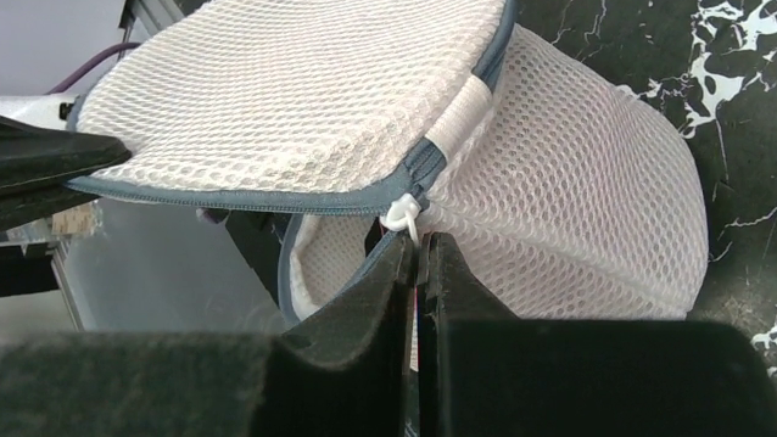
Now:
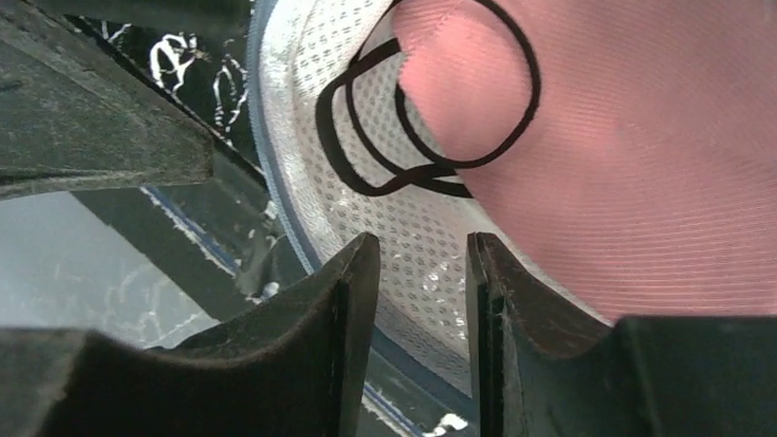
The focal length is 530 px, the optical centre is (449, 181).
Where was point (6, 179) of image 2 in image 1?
moved
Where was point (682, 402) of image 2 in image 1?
on the gripper
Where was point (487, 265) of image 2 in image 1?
on the gripper
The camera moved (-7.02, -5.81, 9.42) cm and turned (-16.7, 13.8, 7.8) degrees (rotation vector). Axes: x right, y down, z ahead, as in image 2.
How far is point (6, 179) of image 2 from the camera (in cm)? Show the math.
Match in image 1: it moved, so can't triangulate
Depth ≈ 9.7 cm
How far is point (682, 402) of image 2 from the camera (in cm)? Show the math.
Match in image 1: it moves with the camera, so can't triangulate
Depth ≈ 3.5 cm
